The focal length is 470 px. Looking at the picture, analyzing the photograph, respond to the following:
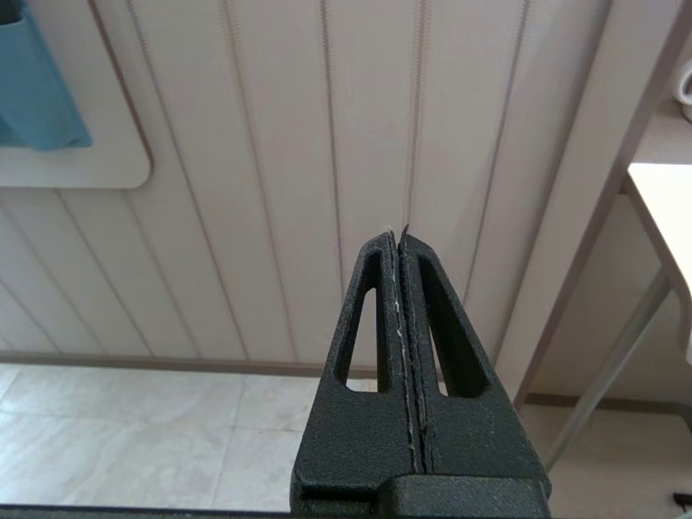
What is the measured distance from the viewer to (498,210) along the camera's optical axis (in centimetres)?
72.9

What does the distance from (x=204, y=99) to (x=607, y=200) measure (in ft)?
1.699

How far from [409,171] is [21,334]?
982mm

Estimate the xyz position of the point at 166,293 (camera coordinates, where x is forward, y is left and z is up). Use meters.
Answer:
(0.935, 0.356, -0.069)

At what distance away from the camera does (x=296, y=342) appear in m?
1.019

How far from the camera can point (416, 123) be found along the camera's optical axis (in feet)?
2.107

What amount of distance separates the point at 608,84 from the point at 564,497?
0.798 metres

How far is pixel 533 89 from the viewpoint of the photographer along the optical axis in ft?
1.949

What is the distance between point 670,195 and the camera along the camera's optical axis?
1.415ft

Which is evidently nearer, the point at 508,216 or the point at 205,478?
the point at 508,216

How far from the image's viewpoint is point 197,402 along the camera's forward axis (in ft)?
3.450

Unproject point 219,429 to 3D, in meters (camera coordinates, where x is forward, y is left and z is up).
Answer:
(1.005, 0.272, -0.368)

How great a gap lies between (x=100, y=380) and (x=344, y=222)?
2.499 feet

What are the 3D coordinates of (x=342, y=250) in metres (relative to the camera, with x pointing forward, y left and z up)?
(0.819, 0.004, 0.015)

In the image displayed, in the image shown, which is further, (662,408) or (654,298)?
(662,408)

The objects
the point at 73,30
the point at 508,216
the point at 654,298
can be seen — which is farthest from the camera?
the point at 508,216

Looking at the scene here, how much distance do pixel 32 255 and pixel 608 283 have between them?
3.423 feet

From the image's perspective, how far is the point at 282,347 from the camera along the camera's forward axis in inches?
40.82

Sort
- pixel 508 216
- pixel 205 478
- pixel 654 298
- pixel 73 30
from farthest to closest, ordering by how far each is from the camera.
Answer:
pixel 205 478 > pixel 508 216 > pixel 73 30 > pixel 654 298

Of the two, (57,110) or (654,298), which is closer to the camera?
(654,298)

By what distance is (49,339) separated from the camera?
109.1 centimetres

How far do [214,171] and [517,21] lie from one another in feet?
1.521

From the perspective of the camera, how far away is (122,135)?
67.0cm
